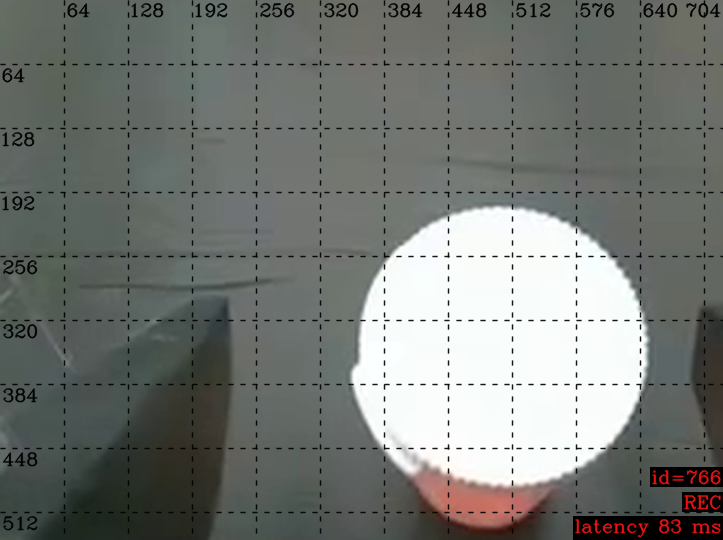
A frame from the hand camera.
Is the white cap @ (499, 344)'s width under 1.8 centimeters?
nope

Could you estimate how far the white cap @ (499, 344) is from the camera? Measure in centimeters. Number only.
9.2

